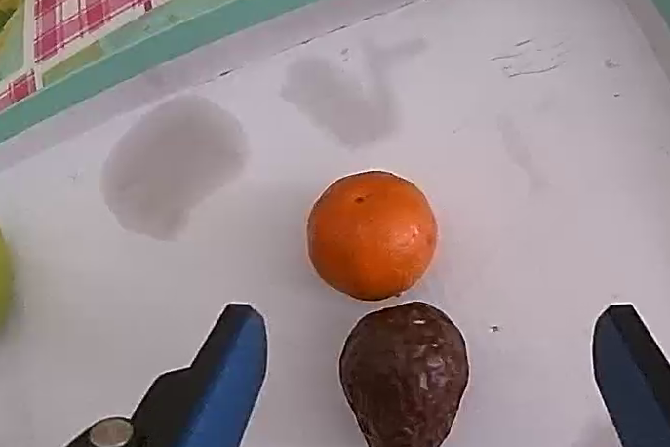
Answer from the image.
The real width of the orange @ (371, 223) is roughly 3.5 centimetres.
The segment joining the white tray @ (512, 73) and the orange @ (371, 223) has a length of 7.5 centimetres.
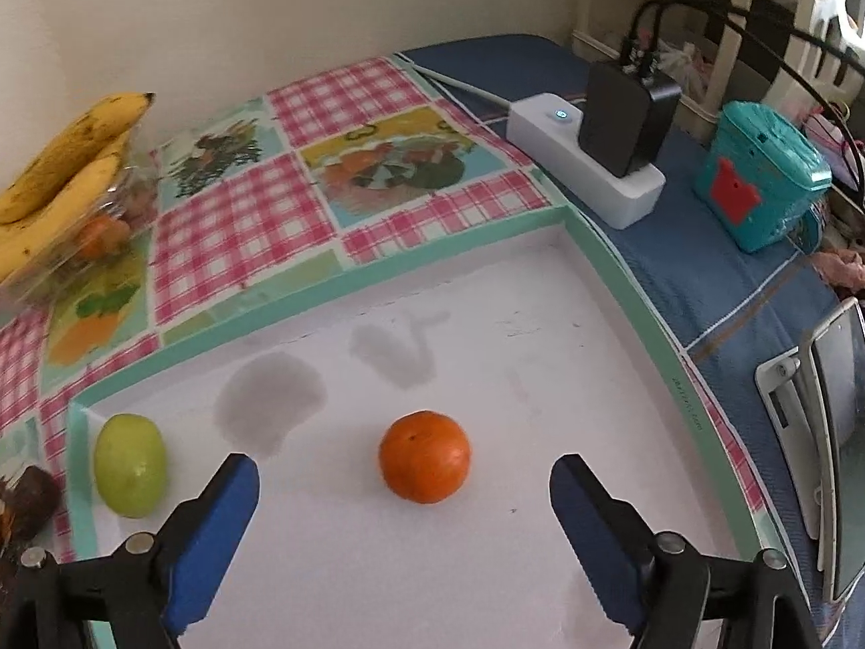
The segment joining the white tray @ (368, 623) and the orange @ (423, 454) has a length of 7.9 centimetres.
